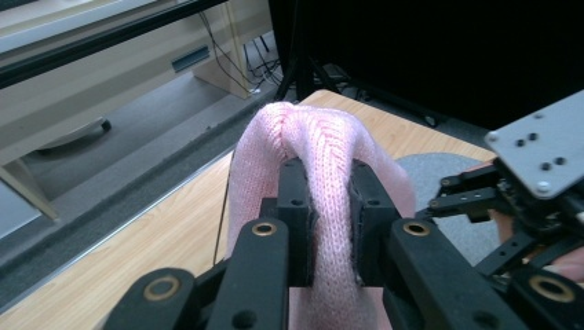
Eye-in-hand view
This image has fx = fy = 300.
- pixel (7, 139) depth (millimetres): 1095
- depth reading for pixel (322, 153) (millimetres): 94
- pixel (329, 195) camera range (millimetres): 88
